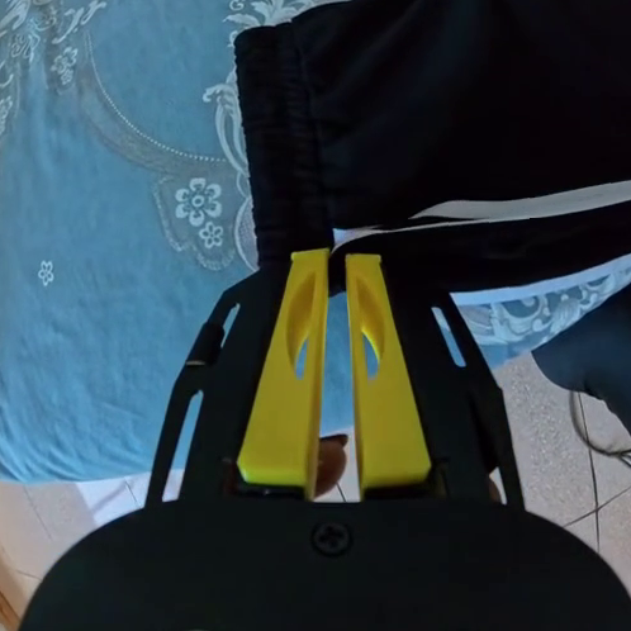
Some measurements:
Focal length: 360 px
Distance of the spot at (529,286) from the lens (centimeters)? 34.1 centimeters
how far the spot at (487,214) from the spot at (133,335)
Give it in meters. 0.463 meters
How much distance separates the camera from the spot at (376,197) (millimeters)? 325 millimeters
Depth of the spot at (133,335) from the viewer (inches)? 18.0 inches
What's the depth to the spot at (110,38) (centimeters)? 44.0 centimeters
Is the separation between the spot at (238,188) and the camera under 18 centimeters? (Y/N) N
